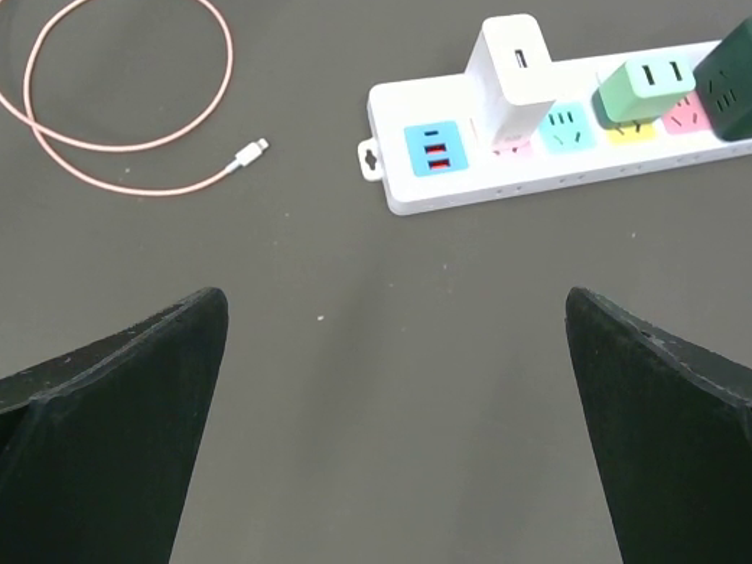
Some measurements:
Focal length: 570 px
Figure out the length of the plug at (511, 69). (Unit: cm)
7.5 cm
Which is nearer to the camera, would you say: the white power strip at (572, 152) or the plug at (511, 69)?
the plug
need width of the plug at (511, 69)
(Unit: cm)
4.1 cm
